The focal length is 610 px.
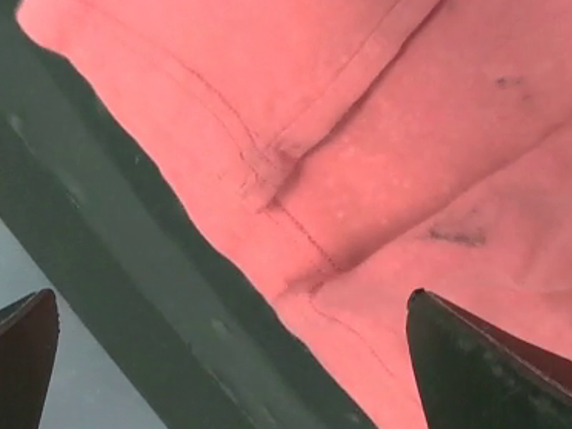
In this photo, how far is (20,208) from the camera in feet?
0.910

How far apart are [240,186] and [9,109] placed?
0.373ft

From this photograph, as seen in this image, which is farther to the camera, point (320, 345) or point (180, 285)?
point (180, 285)

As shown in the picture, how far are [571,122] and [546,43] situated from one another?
0.074 ft

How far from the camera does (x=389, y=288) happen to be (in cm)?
21.2

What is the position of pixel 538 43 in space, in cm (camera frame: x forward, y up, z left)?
(16.8, 4.6, -6.7)

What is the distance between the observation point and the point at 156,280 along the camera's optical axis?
25.8 cm

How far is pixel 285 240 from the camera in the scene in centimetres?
22.7

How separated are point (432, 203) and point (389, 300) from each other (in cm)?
3.8

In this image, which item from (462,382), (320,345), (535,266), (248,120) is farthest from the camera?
(320,345)

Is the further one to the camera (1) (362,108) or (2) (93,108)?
(2) (93,108)

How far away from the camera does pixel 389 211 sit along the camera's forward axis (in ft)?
0.672

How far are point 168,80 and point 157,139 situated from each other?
0.076 feet

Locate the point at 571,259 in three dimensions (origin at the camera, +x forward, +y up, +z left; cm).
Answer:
(18.6, -1.3, -8.5)

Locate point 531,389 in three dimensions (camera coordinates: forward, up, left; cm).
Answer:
(8.9, -2.5, -3.5)

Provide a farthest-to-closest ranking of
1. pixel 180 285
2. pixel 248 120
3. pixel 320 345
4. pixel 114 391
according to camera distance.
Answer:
1. pixel 114 391
2. pixel 180 285
3. pixel 320 345
4. pixel 248 120

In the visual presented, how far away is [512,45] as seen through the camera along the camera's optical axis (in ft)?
0.560

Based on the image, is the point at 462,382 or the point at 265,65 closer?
the point at 462,382

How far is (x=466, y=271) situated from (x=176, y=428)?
0.550 feet

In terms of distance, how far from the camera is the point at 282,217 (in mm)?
224

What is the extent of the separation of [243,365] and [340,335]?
51mm

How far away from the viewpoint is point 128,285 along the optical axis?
0.873ft

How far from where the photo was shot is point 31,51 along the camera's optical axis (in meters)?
0.239
